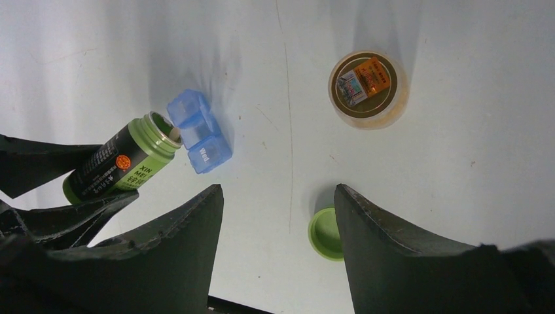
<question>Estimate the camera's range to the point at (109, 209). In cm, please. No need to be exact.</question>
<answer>24</answer>
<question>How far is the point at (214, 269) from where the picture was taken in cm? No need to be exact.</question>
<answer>33</answer>
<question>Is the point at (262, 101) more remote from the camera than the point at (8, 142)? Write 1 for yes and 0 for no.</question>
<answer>1</answer>
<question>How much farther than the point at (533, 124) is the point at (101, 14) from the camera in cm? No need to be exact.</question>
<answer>16</answer>
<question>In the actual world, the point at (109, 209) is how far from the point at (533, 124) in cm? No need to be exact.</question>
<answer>34</answer>
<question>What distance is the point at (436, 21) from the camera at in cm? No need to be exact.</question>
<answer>22</answer>
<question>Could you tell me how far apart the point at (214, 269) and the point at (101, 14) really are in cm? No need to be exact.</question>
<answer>36</answer>
